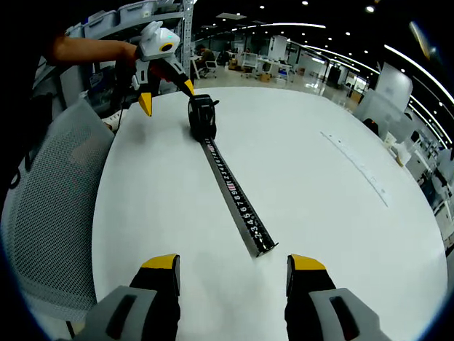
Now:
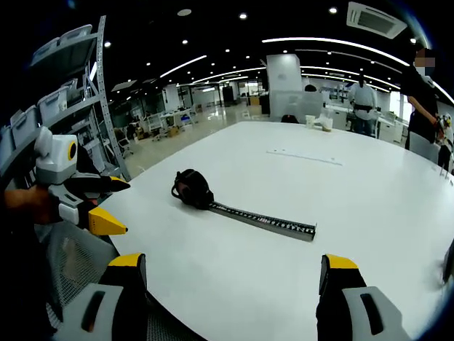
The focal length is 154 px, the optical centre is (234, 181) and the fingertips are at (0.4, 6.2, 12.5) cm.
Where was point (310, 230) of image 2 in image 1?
[264, 244]
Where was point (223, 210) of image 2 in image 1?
[210, 151]
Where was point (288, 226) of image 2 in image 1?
[246, 216]
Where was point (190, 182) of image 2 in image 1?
[196, 105]
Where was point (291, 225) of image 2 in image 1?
[251, 217]
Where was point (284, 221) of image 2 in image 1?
[249, 205]
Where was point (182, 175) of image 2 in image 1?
[194, 97]
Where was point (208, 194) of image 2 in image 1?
[210, 127]
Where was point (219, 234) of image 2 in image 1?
[183, 169]
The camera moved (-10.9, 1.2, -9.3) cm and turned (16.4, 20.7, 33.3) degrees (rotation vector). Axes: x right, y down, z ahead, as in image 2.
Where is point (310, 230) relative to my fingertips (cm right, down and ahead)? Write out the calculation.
In image 1: (264, 244)
Lens distortion: too large to triangulate
Depth ≈ 24.2 cm
Right of the camera ≈ 13.6 cm
Down from the camera ≈ 8.8 cm
From the fingertips = (right, down, depth) - fingertips = (13.6, 8.8, 24.2) - (0.4, 6.2, 12.5) = (13.2, 2.6, 11.7) cm
Is that point where the fingertips would close? no
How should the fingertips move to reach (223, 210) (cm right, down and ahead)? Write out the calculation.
In image 1: (210, 151)
Lens distortion: small
Corrected for the turn = (210, 151) rotated by (-16.4, -20.7, -33.3) degrees = (148, 231)
Disparity in x = 148 - 223 = -75 px
Pixels from centre = 148 - 234 = -86 px
Depth = (focal length · move right - pixels from centre · move ahead) / disparity = (154 · (-10.9) - (-86) · (-9.3)) / (-75) = (-1678.6 - 799.8) / (-75) = -2478.4 / (-75) = 33.0 cm
Right of the camera = (x - centre x) · depth / focal length = (223 - 234) · 33.0 / 154 = -2.4 cm
Down from the camera = (y - centre y) · depth / focal length = (210 - 181) · 33.0 / 154 = 6.2 cm
From the fingertips = (right, down, depth) - fingertips = (-2.4, 6.2, 33.0) - (0.4, 6.2, 12.5) = (-2.8, 0.0, 20.5) cm
Is that point where the fingertips would close? no
